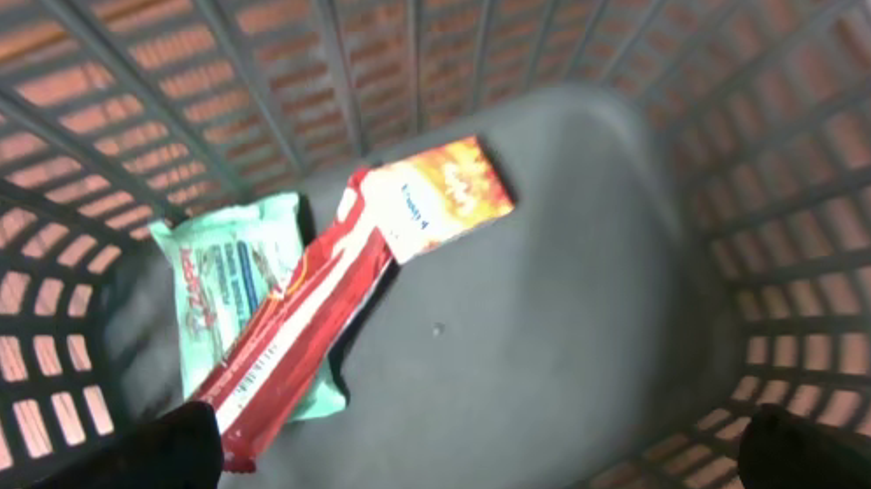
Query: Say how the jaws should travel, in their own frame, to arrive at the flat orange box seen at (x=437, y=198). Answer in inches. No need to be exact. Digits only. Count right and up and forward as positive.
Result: [-1, -2, 9]
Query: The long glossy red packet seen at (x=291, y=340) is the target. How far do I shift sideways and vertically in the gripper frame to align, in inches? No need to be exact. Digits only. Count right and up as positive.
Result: [-4, -4]
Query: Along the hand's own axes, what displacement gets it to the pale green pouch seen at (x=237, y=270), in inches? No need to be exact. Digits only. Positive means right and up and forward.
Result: [-5, -3, 8]
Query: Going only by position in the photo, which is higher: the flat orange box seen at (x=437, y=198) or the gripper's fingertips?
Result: the flat orange box seen at (x=437, y=198)
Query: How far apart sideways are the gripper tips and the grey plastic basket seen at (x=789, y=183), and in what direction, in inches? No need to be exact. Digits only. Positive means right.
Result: 6
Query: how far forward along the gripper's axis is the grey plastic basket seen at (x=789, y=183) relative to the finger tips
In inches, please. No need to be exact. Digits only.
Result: 8
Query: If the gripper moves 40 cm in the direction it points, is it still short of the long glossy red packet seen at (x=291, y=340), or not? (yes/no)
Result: no
